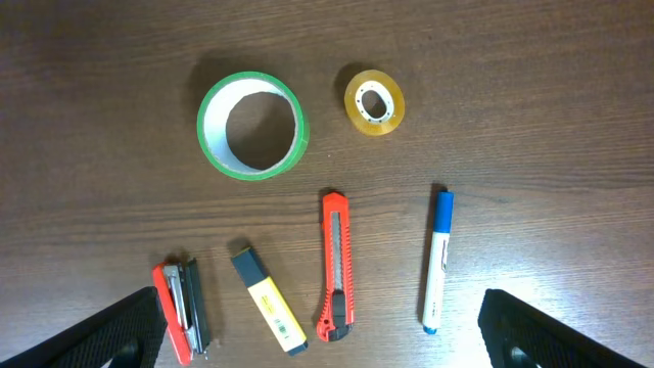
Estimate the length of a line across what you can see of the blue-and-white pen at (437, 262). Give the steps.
True size ≈ 13.9 cm
Edge pixels: (430, 333), (445, 191)
Apparent size = √((445 - 430)² + (333 - 191)²) = 143 px
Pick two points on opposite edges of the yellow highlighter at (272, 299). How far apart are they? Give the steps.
True size ≈ 2.5 cm
Edge pixels: (258, 309), (280, 295)
Apparent size = √((280 - 258)² + (309 - 295)²) = 26 px
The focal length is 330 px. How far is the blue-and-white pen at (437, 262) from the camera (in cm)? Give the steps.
Depth = focal length · true size / apparent size = 330 · 13.9 / 143 = 32.1 cm
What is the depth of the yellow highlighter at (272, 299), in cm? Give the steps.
Depth = focal length · true size / apparent size = 330 · 2.5 / 26 = 31.7 cm
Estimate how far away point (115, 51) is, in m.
0.33
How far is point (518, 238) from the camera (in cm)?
31.9
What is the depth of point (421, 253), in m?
0.33
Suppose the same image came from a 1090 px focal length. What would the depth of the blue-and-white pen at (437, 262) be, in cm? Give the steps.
Depth = focal length · true size / apparent size = 1090 · 13.9 / 143 = 106.0 cm
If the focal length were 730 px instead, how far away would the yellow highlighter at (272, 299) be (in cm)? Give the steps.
Depth = focal length · true size / apparent size = 730 · 2.5 / 26 = 70.2 cm
